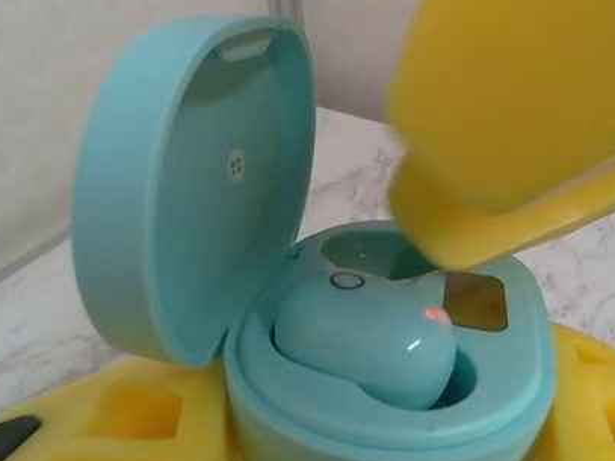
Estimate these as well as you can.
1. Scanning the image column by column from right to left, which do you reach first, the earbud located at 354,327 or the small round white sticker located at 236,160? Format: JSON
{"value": "the earbud"}
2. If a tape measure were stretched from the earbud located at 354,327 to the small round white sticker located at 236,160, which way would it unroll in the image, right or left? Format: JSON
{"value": "left"}
